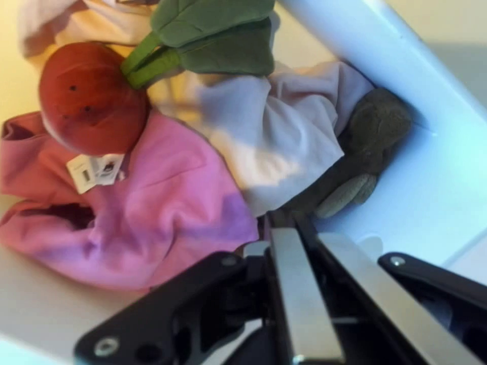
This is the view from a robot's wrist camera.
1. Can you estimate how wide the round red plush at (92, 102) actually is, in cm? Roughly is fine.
Around 7 centimeters
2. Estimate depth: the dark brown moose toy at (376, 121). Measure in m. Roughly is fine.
Around 0.28 meters
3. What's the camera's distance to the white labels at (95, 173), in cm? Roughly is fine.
Around 30 centimeters
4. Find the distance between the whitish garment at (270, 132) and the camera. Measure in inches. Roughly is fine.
Around 10 inches
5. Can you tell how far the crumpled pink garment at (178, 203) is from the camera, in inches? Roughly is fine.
Around 11 inches
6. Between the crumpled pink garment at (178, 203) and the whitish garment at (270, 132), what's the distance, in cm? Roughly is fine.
Around 8 centimeters
